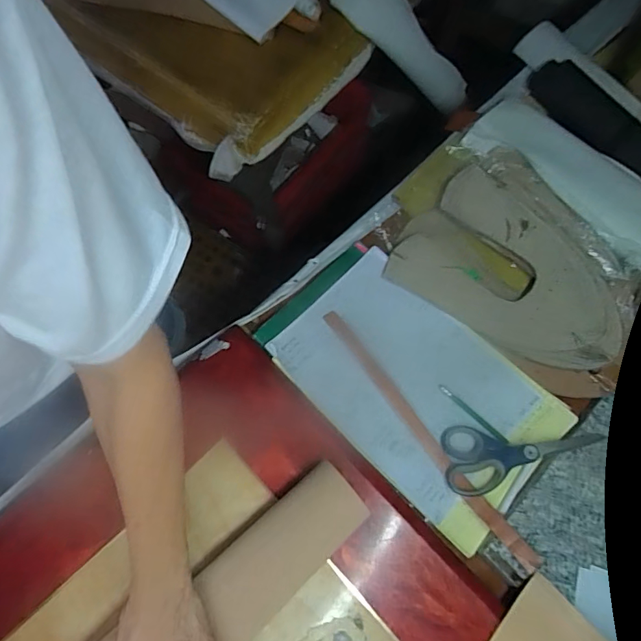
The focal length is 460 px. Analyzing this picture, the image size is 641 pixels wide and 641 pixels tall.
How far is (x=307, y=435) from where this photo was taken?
1.728ft

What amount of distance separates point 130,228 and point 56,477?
42.2 centimetres

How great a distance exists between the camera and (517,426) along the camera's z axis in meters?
0.582

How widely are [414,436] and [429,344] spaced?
0.395 feet

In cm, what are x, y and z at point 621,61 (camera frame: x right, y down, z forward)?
(49.9, -42.8, 76.0)

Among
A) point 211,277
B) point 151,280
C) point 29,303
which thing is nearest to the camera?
point 29,303

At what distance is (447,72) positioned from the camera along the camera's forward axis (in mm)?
954

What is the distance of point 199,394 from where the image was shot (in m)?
0.542

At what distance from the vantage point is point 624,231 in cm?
62.3

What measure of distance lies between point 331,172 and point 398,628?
1.162 meters

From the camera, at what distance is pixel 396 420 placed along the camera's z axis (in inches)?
22.59

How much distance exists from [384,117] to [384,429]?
135.5cm

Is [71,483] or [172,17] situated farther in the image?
[172,17]

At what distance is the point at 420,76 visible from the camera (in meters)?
0.949

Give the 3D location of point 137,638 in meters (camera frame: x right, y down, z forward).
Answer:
(-0.152, 0.263, 0.379)

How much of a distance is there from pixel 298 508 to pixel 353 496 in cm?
5.7

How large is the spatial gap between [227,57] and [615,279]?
741 millimetres

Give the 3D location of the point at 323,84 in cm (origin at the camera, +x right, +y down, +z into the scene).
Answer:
(0.5, -43.5, 84.6)

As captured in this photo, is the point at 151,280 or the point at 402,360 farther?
the point at 402,360

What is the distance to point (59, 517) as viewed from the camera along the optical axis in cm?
50.9

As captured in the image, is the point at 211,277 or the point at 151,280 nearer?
the point at 151,280

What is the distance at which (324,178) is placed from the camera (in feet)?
4.411

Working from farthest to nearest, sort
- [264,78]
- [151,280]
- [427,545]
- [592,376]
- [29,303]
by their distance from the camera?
[264,78] > [592,376] > [427,545] > [151,280] > [29,303]
